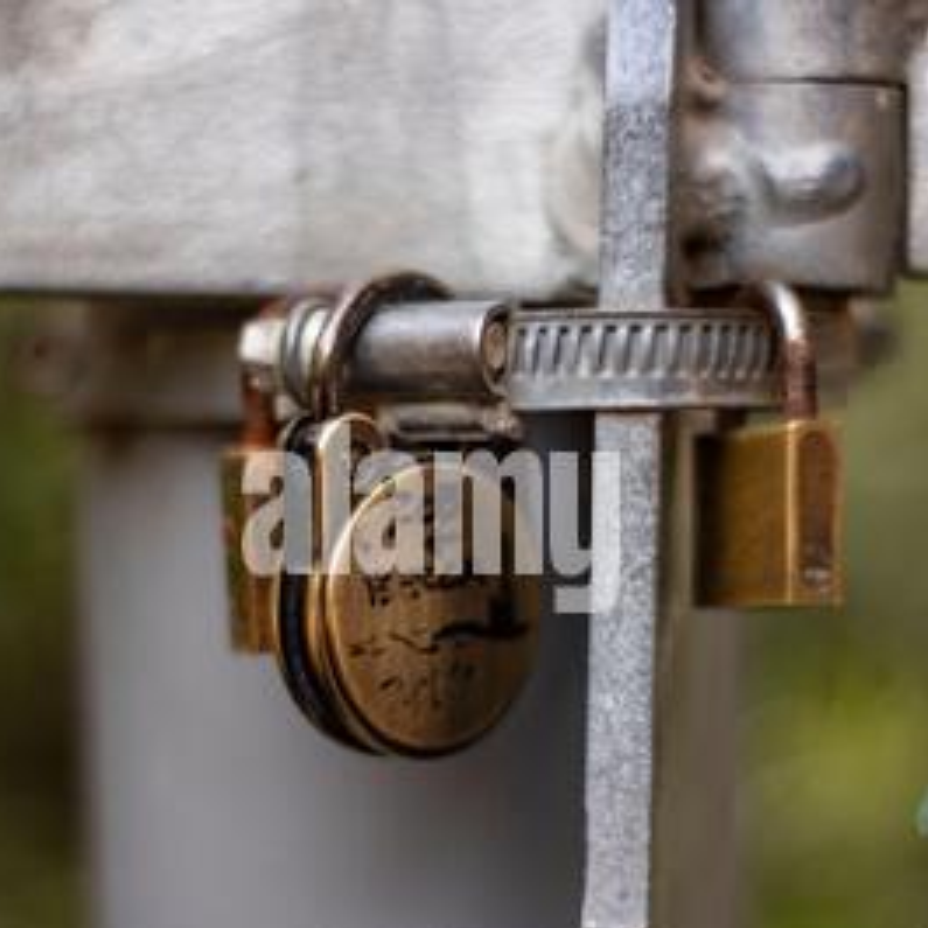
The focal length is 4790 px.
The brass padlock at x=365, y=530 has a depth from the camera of 56cm.
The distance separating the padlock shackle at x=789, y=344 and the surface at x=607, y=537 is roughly 3cm.
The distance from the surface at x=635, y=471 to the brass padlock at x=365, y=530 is 3cm.
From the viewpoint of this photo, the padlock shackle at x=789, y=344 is 56cm away.
